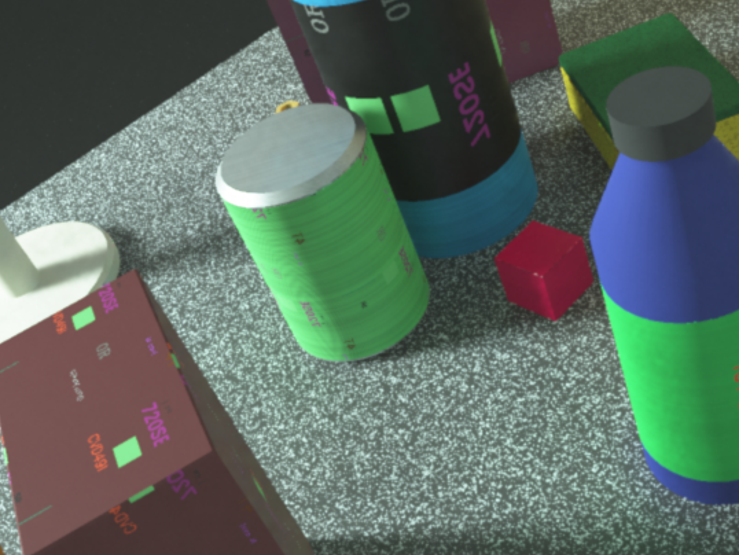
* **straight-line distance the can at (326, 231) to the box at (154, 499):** 20.7 cm.
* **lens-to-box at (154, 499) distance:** 26.6 cm.
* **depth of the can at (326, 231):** 45.5 cm.
